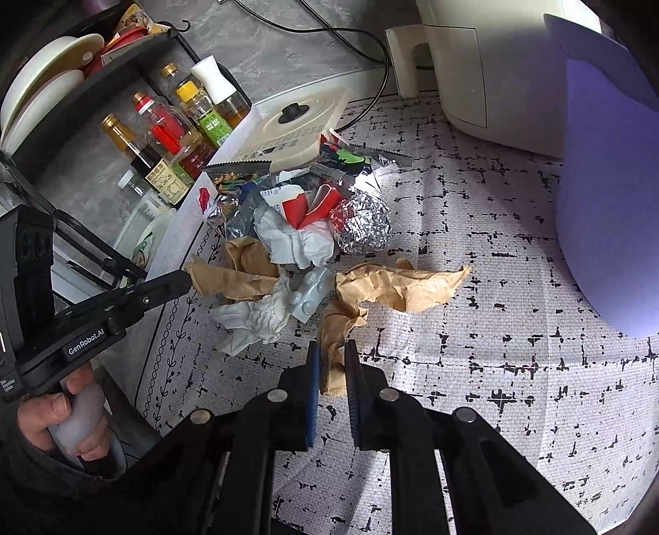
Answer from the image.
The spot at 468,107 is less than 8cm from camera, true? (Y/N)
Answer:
N
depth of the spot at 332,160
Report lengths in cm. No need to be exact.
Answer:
Depth: 19cm.
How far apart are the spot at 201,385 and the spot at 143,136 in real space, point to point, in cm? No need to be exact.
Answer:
Somewhere around 42cm.
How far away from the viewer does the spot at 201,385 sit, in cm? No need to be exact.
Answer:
Somewhere near 20cm.
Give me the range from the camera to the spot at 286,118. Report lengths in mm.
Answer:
It's about 347mm away.
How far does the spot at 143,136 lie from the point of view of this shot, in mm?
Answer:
Estimated at 297mm.
